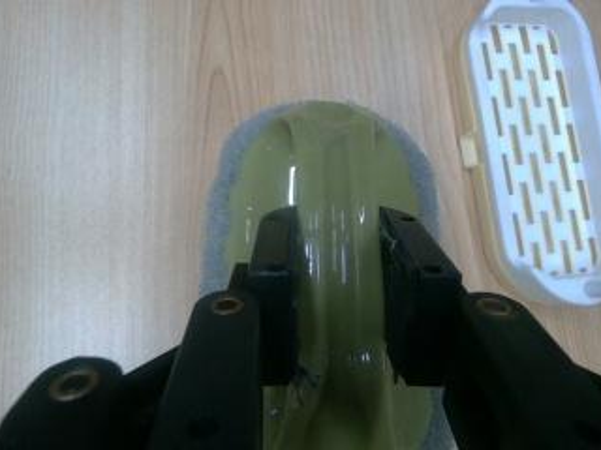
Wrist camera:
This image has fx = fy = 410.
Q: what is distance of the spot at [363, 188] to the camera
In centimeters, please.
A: Roughly 9.7 cm from the viewpoint.
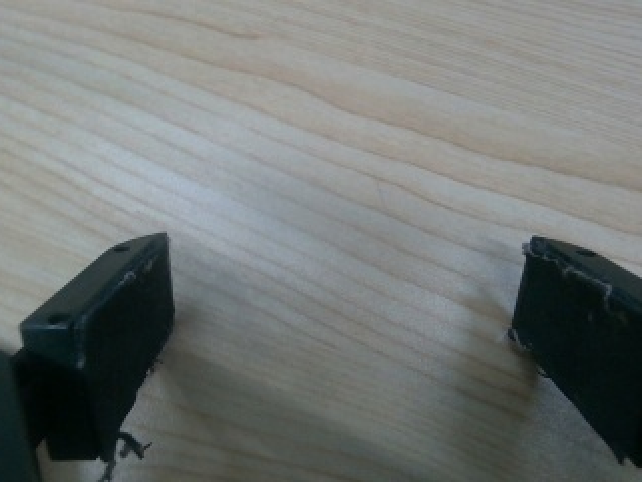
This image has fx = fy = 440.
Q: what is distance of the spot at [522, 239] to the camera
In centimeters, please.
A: Roughly 11.4 cm from the viewpoint.
